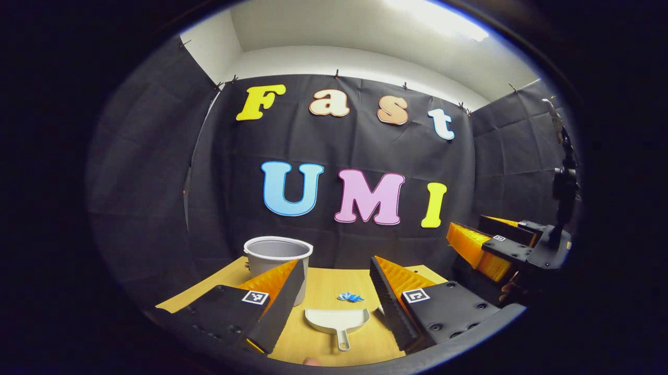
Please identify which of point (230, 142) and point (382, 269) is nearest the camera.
Point (382, 269), it seems.
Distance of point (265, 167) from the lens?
Estimated at 78.0 centimeters.
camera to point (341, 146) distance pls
80.9 centimeters or so.
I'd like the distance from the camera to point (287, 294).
Around 9.3 centimeters.
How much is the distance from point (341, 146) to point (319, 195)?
Around 30.2 centimeters.
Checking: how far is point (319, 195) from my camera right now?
Maybe 79.7 centimeters.
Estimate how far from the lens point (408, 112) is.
It's 85.5 centimeters away.
